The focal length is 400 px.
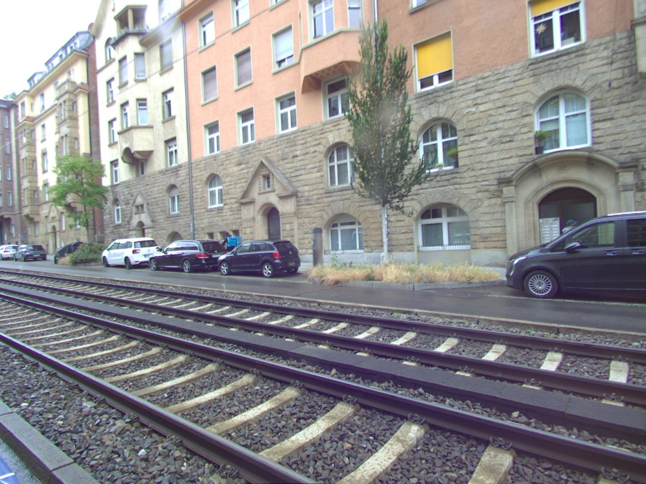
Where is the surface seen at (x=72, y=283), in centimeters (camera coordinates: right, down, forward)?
(-993, 160, 1525)

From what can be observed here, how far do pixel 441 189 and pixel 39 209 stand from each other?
147 ft

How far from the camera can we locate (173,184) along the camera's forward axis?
26.9m

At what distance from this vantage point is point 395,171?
42.7 feet

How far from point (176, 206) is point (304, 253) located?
12.0 m

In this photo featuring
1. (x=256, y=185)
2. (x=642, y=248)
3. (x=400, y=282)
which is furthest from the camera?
(x=256, y=185)

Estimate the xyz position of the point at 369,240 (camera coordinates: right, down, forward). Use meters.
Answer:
(2.00, -0.04, 17.93)

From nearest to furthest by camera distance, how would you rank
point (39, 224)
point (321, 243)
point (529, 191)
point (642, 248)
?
point (642, 248), point (529, 191), point (321, 243), point (39, 224)

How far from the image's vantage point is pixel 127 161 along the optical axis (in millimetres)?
29526

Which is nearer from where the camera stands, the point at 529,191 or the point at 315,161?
the point at 529,191

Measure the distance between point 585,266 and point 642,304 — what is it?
118cm

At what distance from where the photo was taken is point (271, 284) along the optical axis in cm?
1364

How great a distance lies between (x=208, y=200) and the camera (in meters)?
25.0

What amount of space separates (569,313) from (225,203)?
1919 centimetres

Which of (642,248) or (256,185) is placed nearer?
(642,248)

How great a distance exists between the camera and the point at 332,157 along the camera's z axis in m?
19.5

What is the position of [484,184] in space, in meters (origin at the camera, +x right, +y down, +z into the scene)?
(5.80, -2.04, 15.02)

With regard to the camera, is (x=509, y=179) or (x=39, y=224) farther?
(x=39, y=224)

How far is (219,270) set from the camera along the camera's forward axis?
1696 cm

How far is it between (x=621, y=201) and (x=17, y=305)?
1739cm

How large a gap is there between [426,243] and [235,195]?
37.5 feet

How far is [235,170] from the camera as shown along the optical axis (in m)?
23.1

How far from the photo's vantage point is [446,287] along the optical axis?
460 inches
